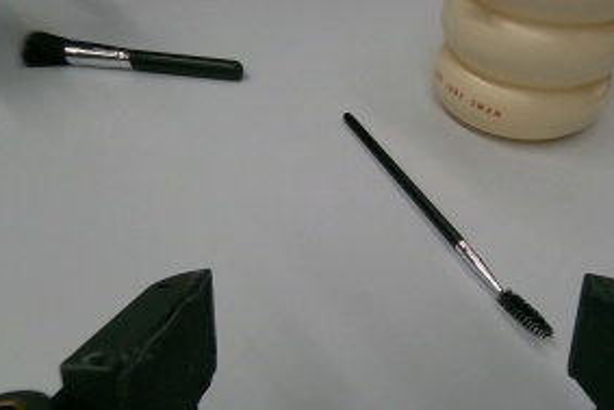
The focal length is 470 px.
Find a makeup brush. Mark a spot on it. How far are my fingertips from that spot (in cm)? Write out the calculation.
Where the fingertips would meet: pixel (384, 288), depth ~ 11.2 cm
Makeup brush: pixel (48, 50), depth ~ 30.9 cm
Ahead = object depth - fingertip depth = 30.9 - 11.2 = 19.7 cm
Right of the fingertips ~ -20.5 cm
Down from the fingertips ~ -14.5 cm
Total distance = sqrt(ahead**2 + right**2 + down**2) = sqrt(19.7**2 + (-20.5)**2 + (-14.5)**2) = 31.9 cm
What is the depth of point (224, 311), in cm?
19.4
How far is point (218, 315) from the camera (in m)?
0.192
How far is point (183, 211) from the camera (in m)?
0.230
